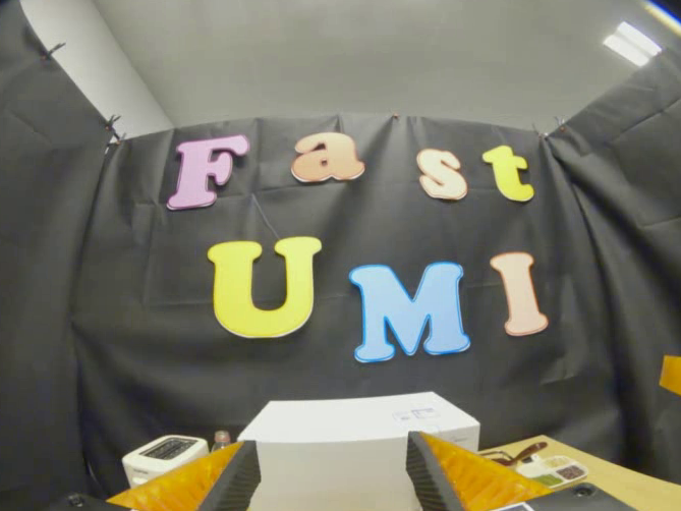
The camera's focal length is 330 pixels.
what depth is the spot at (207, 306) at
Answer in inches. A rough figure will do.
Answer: It's 36 in away.
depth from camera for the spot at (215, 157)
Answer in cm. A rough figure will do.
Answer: Around 120 cm.
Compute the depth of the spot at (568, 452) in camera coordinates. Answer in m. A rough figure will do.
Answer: The depth is 0.59 m.
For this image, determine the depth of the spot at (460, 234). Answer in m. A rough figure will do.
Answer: Estimated at 1.10 m.
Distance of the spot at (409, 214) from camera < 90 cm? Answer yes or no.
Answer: no
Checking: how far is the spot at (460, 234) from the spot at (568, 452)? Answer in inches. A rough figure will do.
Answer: Looks like 35 in.
